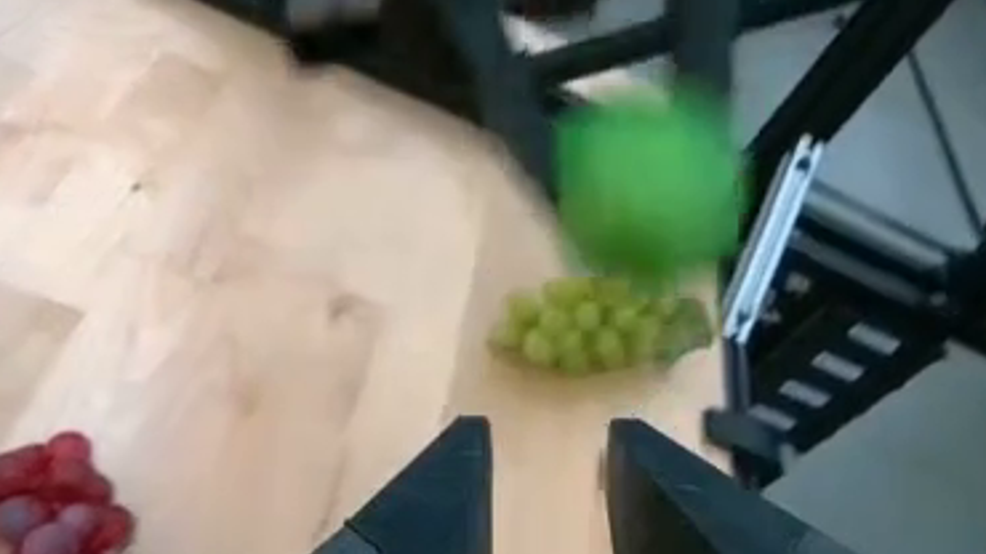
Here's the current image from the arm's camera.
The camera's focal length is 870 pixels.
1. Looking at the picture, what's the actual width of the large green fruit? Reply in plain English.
That'd be about 4.5 centimetres.
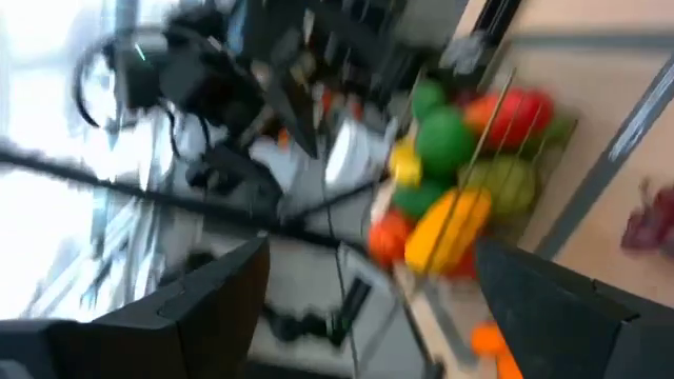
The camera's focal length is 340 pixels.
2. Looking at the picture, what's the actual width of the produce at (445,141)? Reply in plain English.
That'd be about 5.8 centimetres.
